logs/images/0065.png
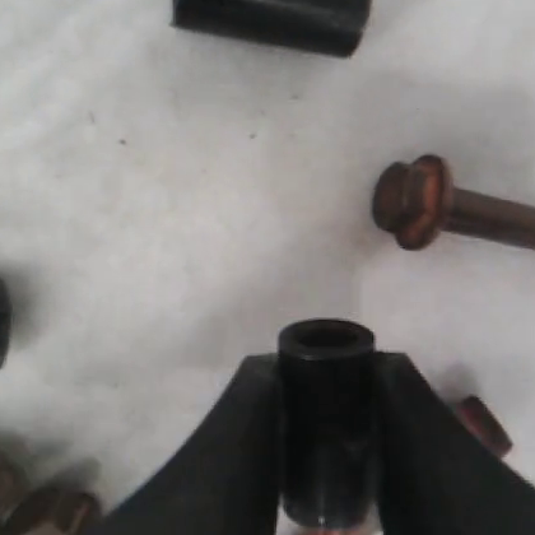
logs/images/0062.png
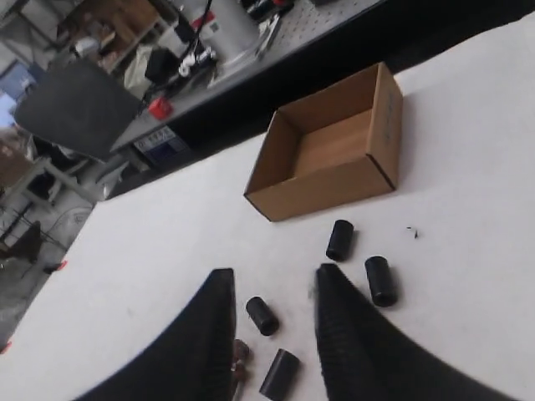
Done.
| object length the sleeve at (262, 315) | 3.5cm. |
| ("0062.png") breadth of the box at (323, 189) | 15.7cm. |
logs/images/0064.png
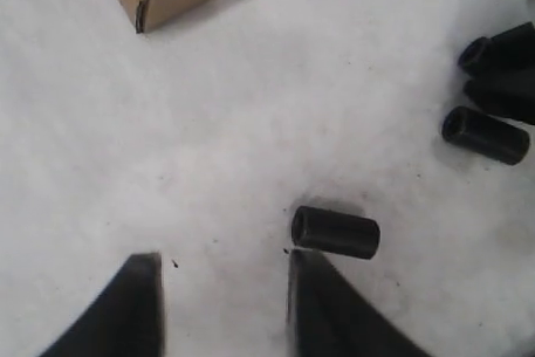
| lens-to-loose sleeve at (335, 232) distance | 24.7cm. |
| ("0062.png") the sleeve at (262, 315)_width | 1.7cm. |
